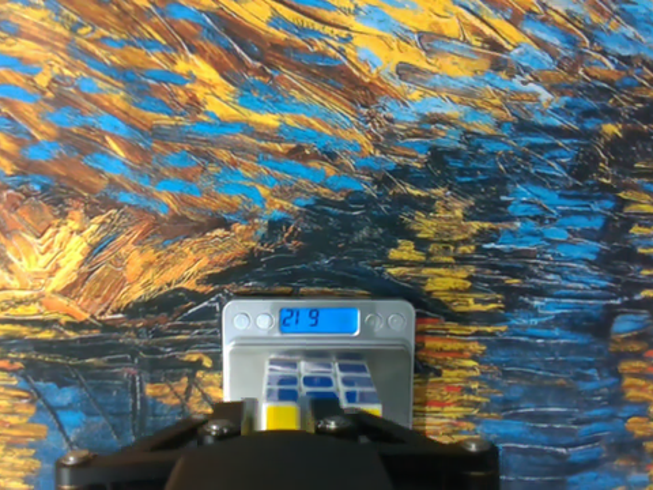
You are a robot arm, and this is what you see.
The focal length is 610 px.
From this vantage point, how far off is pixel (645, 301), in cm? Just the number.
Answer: 35.7
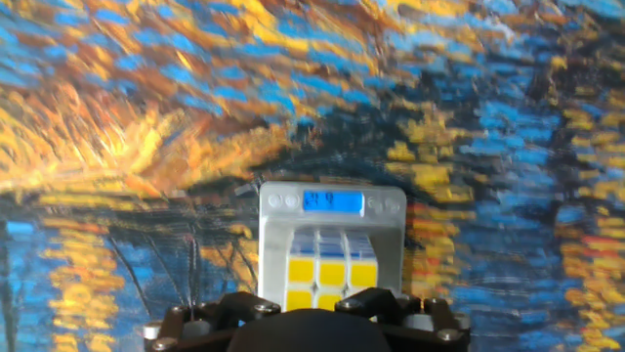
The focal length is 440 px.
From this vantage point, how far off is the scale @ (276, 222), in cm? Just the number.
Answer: 31.8
